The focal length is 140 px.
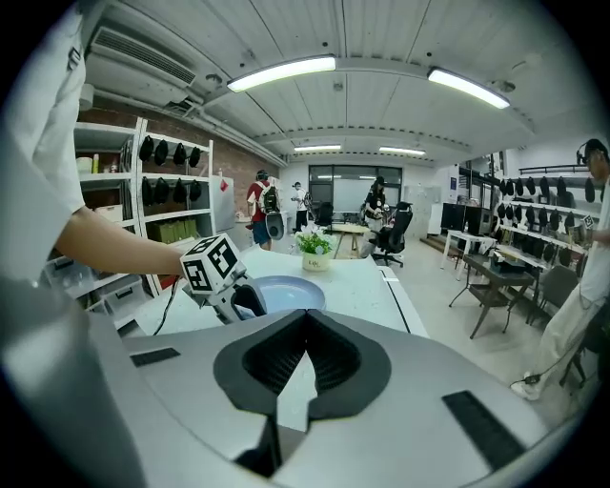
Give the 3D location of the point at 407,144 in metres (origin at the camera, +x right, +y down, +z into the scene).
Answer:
(2.672, -2.494, 2.973)

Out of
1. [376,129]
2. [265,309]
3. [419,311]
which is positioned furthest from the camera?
[376,129]

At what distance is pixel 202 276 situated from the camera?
190 millimetres

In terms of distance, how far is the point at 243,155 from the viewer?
3289mm

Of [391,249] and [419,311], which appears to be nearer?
[419,311]

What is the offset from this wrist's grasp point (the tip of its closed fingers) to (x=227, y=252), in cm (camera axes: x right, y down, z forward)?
(-13.1, -2.9, 12.8)

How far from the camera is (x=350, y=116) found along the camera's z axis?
233.2 centimetres

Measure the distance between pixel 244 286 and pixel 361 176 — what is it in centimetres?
539.1

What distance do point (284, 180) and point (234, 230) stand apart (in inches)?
136.39

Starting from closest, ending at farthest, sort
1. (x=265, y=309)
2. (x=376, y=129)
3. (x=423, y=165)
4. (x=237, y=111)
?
(x=265, y=309) → (x=237, y=111) → (x=376, y=129) → (x=423, y=165)

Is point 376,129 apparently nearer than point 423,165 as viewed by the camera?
Yes

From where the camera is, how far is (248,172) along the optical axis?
3.57 meters

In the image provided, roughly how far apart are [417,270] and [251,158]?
477.1 centimetres

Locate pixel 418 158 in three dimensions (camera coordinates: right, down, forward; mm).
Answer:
(3813, -2710, 3813)

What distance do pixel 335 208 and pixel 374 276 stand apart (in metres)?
4.89

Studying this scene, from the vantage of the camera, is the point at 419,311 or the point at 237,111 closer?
the point at 419,311

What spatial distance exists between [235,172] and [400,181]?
203.88 inches

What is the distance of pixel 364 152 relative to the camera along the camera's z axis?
427.2 cm

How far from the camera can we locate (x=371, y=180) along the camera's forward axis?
466.4cm

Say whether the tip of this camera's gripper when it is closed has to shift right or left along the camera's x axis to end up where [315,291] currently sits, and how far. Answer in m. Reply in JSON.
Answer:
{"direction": "right", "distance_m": 0.034}

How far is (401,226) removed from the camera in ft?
6.75

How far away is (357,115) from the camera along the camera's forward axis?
2256 mm

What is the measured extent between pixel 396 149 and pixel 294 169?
3432 mm

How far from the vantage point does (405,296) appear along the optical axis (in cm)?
41.1

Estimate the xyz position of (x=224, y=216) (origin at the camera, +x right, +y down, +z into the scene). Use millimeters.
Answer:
(-1328, -351, 2152)

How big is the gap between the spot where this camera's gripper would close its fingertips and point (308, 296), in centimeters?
35.1

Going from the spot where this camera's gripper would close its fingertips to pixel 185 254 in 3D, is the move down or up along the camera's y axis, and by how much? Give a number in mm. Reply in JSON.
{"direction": "up", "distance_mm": 28}
